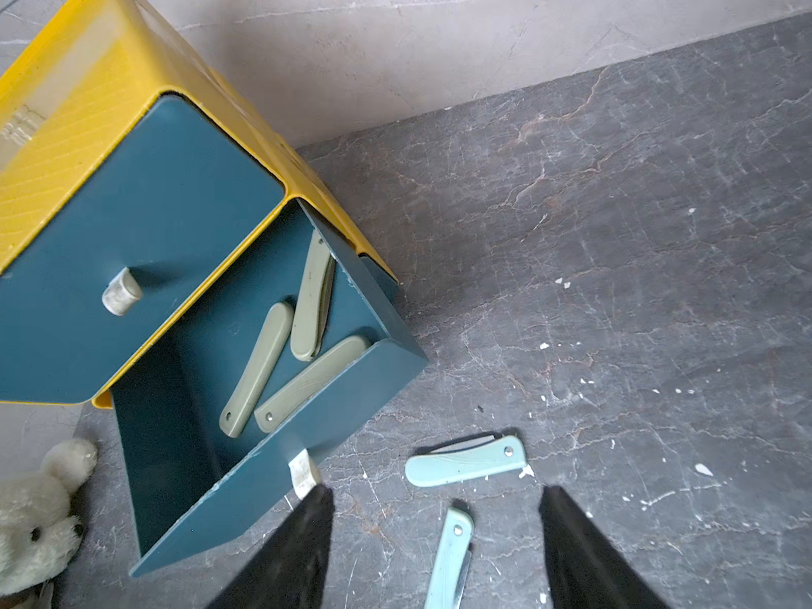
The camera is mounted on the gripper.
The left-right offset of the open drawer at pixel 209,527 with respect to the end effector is 13.2 centimeters left.
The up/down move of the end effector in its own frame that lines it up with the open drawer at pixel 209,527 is 10.4 centimeters down.
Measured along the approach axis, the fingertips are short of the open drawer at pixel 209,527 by 5.7 centimeters.
